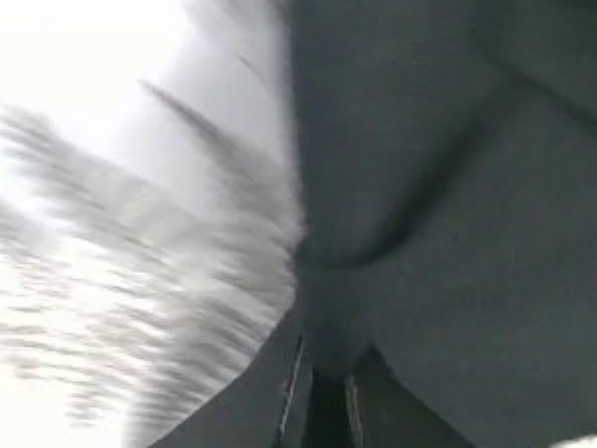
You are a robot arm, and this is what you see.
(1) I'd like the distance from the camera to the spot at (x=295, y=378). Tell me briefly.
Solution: I'd say 10.9 centimetres.
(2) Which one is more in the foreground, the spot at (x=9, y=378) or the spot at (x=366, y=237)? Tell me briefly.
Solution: I'd say the spot at (x=366, y=237).
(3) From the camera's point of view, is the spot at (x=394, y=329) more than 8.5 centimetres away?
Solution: Yes
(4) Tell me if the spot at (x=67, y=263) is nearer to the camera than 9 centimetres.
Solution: No
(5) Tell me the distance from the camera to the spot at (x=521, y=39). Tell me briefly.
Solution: 14.9 centimetres, roughly.
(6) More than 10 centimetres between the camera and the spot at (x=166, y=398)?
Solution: Yes
